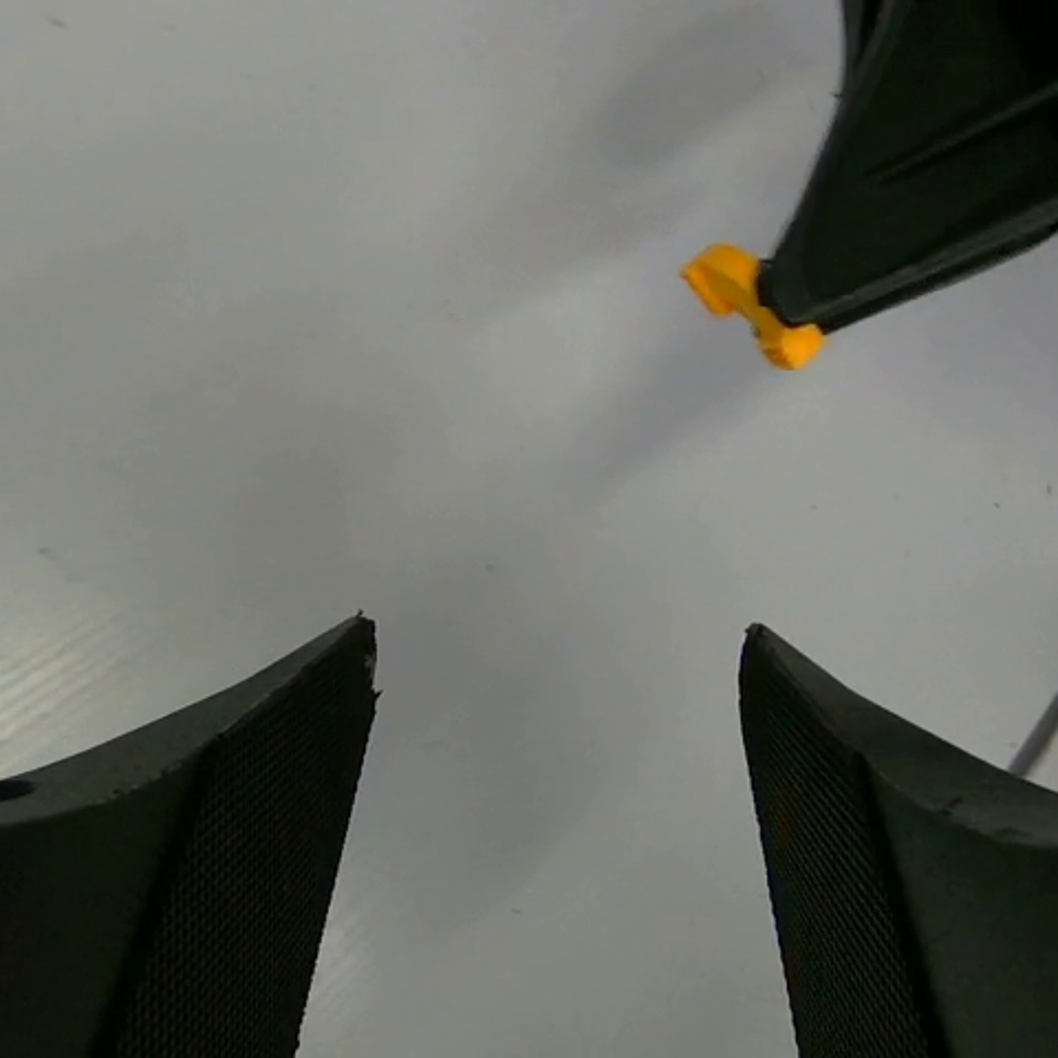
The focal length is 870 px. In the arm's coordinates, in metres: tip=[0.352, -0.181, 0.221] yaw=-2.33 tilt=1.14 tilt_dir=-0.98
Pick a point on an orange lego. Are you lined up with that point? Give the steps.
Orange lego: pixel (748, 303)
Going straight down, the gripper lands at: (343, 680)
Gap right in the picture ≈ 0.054 m
Gap up in the picture ≈ 0.081 m
Picture right, in the arm's axes = (cos(yaw), sin(yaw)) = (cos(-2.33), sin(-2.33)) = (-0.688, -0.725)
Picture up, in the arm's axes = (-sin(yaw), cos(yaw)) = (0.725, -0.688)
Move = gap right × picture right + gap up × picture up = 0.054 × (-0.688, -0.725) + 0.081 × (0.725, -0.688) = (0.022, -0.095) m
Target = tip + move = (0.352, -0.181) + (0.022, -0.095) = (0.374, -0.276) m
Distance to move = √(0.022² + (-0.095)²) = 0.098 m
Lined up (within 0.02 m)? 0.098 ≥ 0.02, so no
